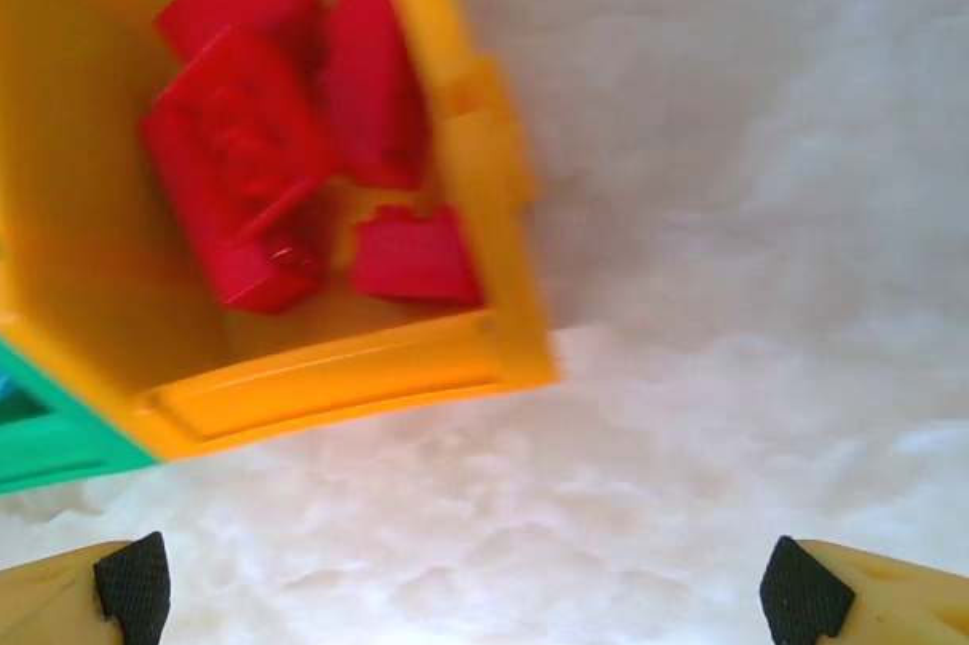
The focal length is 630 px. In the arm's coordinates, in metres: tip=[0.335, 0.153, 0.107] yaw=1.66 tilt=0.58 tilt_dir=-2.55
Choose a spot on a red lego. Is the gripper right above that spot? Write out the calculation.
Red lego: at (411, 257)
Where the gripper would land: (558, 469)
Error right in the picture ~ -0.033 m
Error up in the picture ~ 0.059 m
Picture right, in the arm's axes = (cos(yaw), sin(yaw)) = (cos(1.66), sin(1.66)) = (-0.089, 0.996)
Picture up, in the arm's axes = (-sin(yaw), cos(yaw)) = (-0.996, -0.089)
Move = error right * picture right + error up * picture up = -0.033 * (-0.089, 0.996) + 0.059 * (-0.996, -0.089) = (-0.056, -0.038) m
Target = tip + move = (0.335, 0.153) + (-0.056, -0.038) = (0.279, 0.115) m
Length of the move = sqrt((-0.056)**2 + (-0.038)**2) = 0.068 m
Lined up (within 0.02 m)? 0.068 >= 0.02, so no
